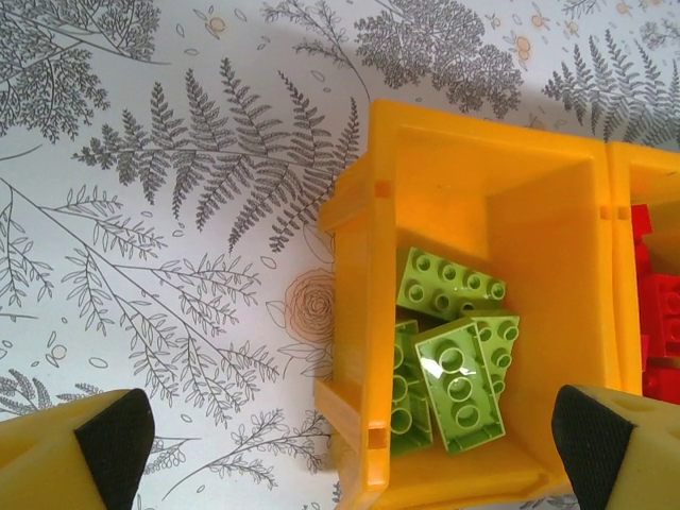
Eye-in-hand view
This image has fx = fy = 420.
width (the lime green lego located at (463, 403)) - 3.1 centimetres.
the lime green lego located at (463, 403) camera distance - 20.4 centimetres.
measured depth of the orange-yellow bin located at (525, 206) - 22.8 centimetres.
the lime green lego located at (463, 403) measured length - 6.3 centimetres.
